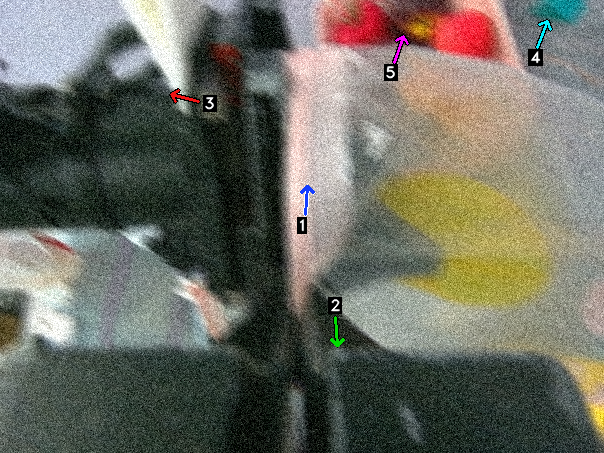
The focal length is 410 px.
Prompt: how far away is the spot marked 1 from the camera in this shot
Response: Roughly 11.8 centimetres

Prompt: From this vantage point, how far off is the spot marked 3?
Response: Roughly 14.4 centimetres

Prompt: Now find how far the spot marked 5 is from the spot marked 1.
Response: Roughly 47.2 centimetres

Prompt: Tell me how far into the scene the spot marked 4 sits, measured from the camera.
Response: Roughly 46.7 centimetres

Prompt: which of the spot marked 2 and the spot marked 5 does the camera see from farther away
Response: The spot marked 5

